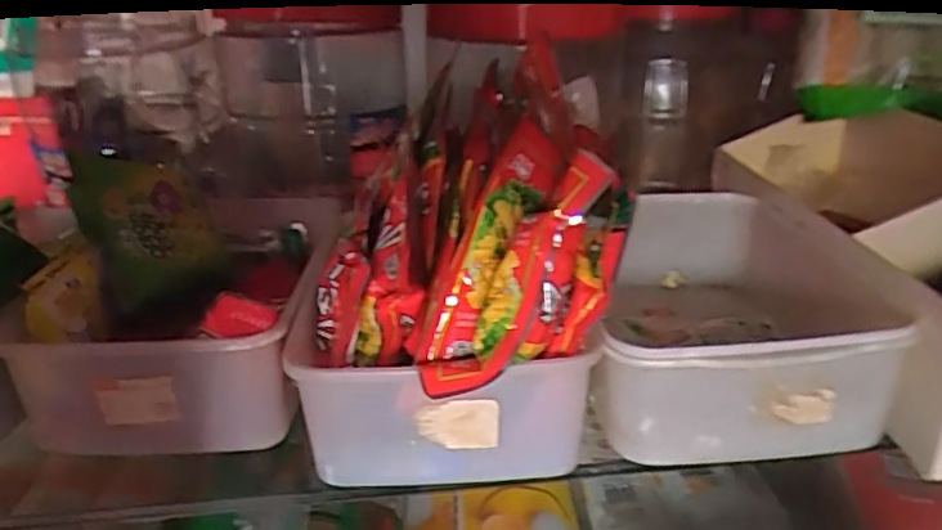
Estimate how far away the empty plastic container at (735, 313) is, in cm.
63.4
